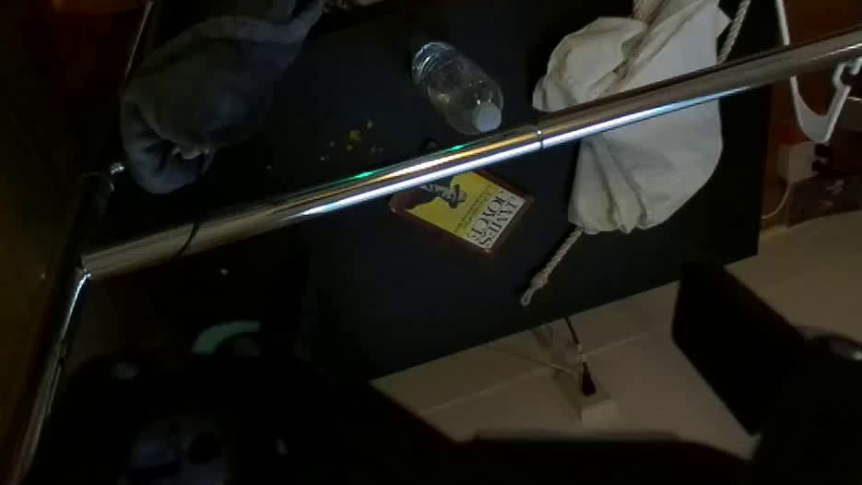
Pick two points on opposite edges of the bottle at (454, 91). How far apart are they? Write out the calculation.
Real span ≈ 6.2 cm
Edges: (438, 108), (479, 67)
Span in pixels = √((479 − 438)² + (108 − 67)²) = 58 px
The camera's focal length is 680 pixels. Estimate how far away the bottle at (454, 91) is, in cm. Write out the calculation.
Depth = focal length × real span / span in pixels = 680 × 6.2 / 58 = 72.7 cm
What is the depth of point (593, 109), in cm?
42.7
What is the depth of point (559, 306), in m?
1.050
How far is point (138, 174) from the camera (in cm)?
53.0
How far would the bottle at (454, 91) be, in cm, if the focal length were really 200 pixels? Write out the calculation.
Depth = focal length × real span / span in pixels = 200 × 6.2 / 58 = 21.4 cm
